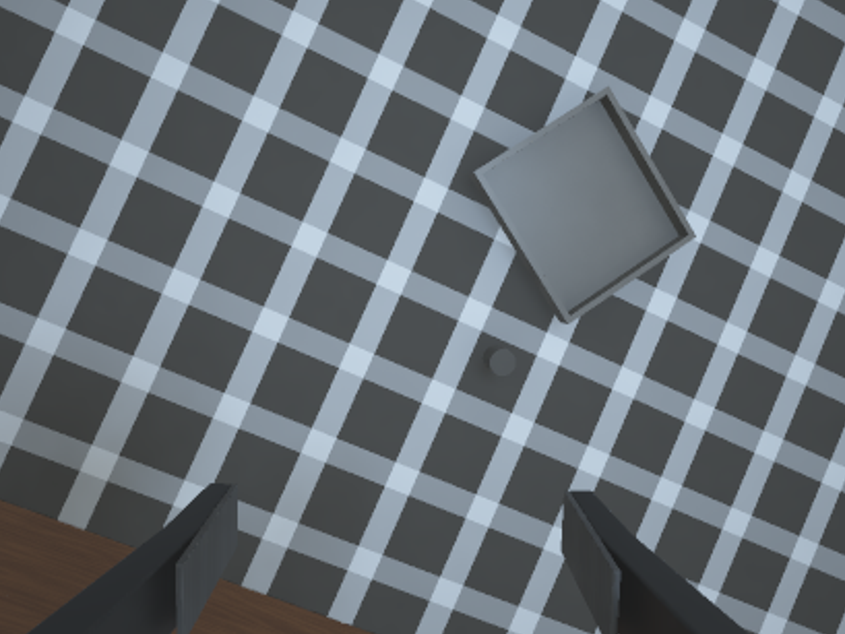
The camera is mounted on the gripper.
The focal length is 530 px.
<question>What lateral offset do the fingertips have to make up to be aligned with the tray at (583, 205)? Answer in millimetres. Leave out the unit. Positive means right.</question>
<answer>117</answer>
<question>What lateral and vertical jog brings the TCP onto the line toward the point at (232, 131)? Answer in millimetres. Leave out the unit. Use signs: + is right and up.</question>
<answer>-104, 128</answer>
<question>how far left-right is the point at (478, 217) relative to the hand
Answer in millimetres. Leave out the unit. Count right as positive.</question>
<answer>47</answer>
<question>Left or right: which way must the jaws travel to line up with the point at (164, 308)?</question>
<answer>left</answer>
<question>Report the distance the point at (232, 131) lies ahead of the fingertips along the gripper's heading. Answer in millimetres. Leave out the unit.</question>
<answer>212</answer>
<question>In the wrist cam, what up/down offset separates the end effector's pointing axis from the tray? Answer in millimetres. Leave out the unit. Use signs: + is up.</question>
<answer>84</answer>
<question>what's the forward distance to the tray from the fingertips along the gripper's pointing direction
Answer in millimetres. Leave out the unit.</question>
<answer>232</answer>
